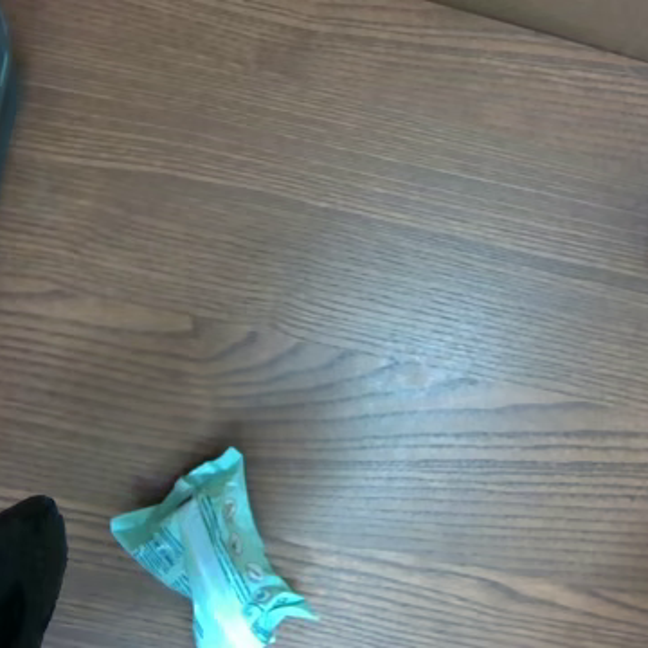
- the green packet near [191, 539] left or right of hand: Left
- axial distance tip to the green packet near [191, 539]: 16 cm
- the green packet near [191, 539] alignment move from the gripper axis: Left: 9 cm and down: 17 cm
